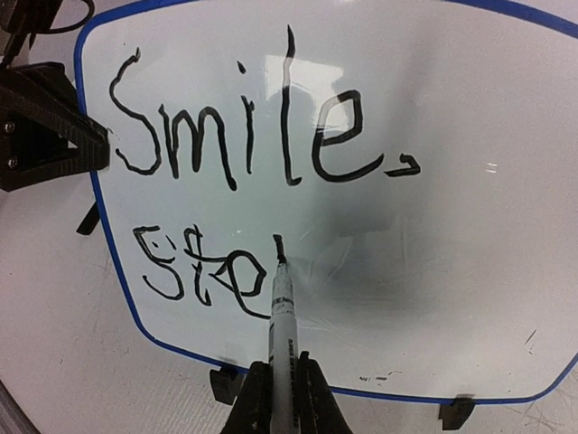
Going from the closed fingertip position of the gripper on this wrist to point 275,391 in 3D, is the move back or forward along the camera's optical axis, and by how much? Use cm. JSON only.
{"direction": "back", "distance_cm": 1.9}

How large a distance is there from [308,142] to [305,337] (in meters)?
0.103

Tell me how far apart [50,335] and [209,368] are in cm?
17.6

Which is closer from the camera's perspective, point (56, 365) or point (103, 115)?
point (103, 115)

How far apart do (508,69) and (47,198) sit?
0.453 meters

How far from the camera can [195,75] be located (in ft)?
0.362

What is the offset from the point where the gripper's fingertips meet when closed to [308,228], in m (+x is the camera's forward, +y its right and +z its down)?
(0.034, 0.008, -0.047)

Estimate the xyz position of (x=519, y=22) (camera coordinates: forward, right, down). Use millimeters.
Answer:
(70, 81, -67)

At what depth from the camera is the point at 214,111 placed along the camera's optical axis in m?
0.115

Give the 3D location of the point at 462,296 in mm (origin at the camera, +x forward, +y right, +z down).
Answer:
(124, 83, 36)

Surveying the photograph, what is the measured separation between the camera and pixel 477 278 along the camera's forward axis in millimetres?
118

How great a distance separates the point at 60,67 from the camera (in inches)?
5.88

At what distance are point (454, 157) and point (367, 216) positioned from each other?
0.041m

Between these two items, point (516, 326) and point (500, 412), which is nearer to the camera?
point (516, 326)

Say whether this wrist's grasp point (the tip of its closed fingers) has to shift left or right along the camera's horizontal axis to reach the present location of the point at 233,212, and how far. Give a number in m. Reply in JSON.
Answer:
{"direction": "left", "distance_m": 0.024}

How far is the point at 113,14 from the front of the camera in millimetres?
104

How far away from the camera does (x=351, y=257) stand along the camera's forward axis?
0.130m

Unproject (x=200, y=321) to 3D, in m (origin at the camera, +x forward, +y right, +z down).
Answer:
(0.175, -0.049, 0.062)

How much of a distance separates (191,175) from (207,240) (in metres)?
0.032

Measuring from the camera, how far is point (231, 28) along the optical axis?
0.099 metres

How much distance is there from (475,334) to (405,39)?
0.140 m

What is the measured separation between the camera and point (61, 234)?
290 millimetres

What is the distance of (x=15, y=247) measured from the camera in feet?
0.954

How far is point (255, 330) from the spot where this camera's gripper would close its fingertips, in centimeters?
7.5

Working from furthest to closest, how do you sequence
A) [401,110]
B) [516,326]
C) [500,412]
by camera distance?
[500,412], [516,326], [401,110]

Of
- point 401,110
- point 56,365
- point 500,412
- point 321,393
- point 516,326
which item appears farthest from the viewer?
point 56,365
